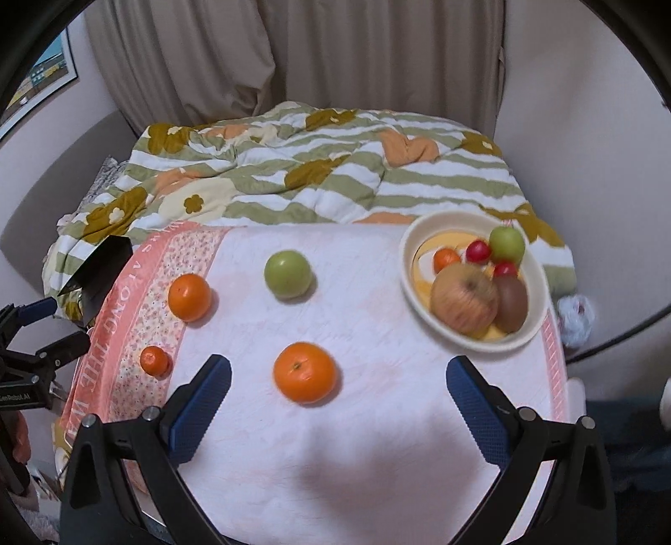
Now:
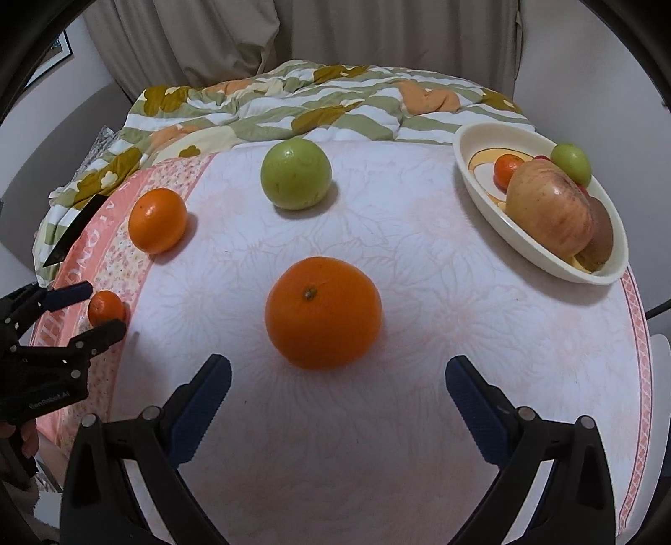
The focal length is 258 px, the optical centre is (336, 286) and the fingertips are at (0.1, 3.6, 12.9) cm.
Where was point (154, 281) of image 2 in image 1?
[189, 340]
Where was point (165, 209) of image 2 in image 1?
[196, 292]
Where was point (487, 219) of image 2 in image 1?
[415, 309]
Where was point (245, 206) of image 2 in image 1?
[252, 290]
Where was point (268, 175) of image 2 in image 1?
[269, 279]
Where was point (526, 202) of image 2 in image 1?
[438, 301]
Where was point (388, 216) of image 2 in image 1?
[349, 304]
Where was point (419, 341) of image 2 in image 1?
[361, 387]
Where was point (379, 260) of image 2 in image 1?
[341, 336]
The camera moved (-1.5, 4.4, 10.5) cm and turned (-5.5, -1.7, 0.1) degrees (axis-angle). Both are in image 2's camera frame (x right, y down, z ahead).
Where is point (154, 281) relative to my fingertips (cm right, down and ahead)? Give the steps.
Same point in image 1: (189, 340)
Lens distortion: too large to triangulate
Estimated depth ~ 18.2 cm
Right of the camera ~ -15.7 cm
Down from the camera ~ -0.4 cm
Offset = (right, down, depth) - fingertips = (-15.7, -0.4, 18.2) - (0.1, 3.6, 12.9) = (-15.8, -4.0, 5.3) cm
Between the fingers? no
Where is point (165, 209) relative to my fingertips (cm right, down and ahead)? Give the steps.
Same point in image 1: (196, 292)
Lens distortion: too large to triangulate
Estimated depth ~ 16.6 cm
Right of the camera ~ -13.7 cm
Down from the camera ~ -6.1 cm
Offset = (right, down, depth) - fingertips = (-13.7, -6.1, 16.6) - (0.1, 3.6, 12.9) = (-13.8, -9.7, 3.7) cm
Between the fingers? no
